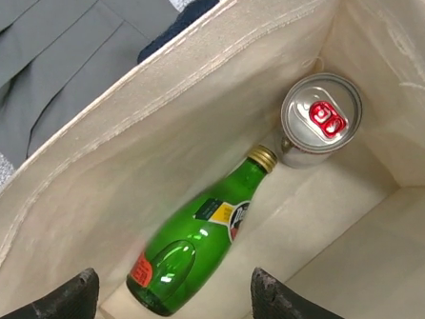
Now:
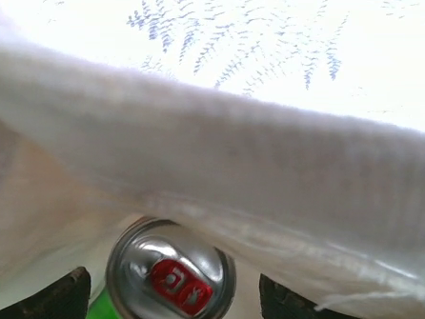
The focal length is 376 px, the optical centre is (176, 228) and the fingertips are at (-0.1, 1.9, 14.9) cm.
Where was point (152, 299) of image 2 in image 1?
[306, 124]
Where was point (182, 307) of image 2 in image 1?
[324, 131]
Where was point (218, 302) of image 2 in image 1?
[347, 134]
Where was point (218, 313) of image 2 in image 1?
[345, 140]
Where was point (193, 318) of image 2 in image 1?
[330, 141]
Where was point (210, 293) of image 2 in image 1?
[343, 126]
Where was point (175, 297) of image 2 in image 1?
[322, 125]
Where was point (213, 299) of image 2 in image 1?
[344, 131]
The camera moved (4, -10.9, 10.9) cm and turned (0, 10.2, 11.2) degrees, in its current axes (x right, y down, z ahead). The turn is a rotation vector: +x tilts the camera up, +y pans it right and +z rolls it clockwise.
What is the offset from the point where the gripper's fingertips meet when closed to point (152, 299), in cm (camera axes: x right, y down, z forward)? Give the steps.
Same point in image 1: (306, 124)
Lens distortion: small
With the camera's turn undone = (306, 124) rotated by (0, -10.2, -11.2) degrees = (214, 112)
Parallax in y = 112 - 299 = -187 px
Pixels from centre = 112 - 228 = -116 px
Depth = (focal length × move down - pixels from centre × move ahead) / parallax = (376 × (-10.9) - (-116) × 10.9) / (-187) = (-4098.4 - (-1264.4)) / (-187) = -2834 / (-187) = 15.2 cm
Right of the camera = (x - centre x) × depth / focal length = (152 - 176) × 15.2 / 376 = -1.0 cm
Down from the camera = (y - centre y) × depth / focal length = (299 - 228) × 15.2 / 376 = 2.9 cm
From the fingertips = (right, down, depth) - fingertips = (-1.0, 2.9, 15.2) - (-0.1, 1.9, 14.9) = (-0.9, 1.0, 0.3) cm
Between the fingers? yes
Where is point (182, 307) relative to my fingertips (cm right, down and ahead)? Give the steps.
Same point in image 1: (324, 131)
Lens distortion: small
With the camera's turn undone = (324, 131) rotated by (0, -10.2, -11.2) degrees = (231, 116)
Parallax in y = 116 - 307 = -191 px
Pixels from centre = 116 - 228 = -112 px
Depth = (focal length × move down - pixels from centre × move ahead) / parallax = (376 × (-10.9) - (-112) × 10.9) / (-191) = (-4098.4 - (-1220.8)) / (-191) = -2877.6 / (-191) = 15.1 cm
Right of the camera = (x - centre x) × depth / focal length = (182 - 176) × 15.1 / 376 = 0.2 cm
Down from the camera = (y - centre y) × depth / focal length = (307 - 228) × 15.1 / 376 = 3.2 cm
From the fingertips = (right, down, depth) - fingertips = (0.2, 3.2, 15.1) - (-0.1, 1.9, 14.9) = (0.3, 1.3, 0.2) cm
Between the fingers? yes
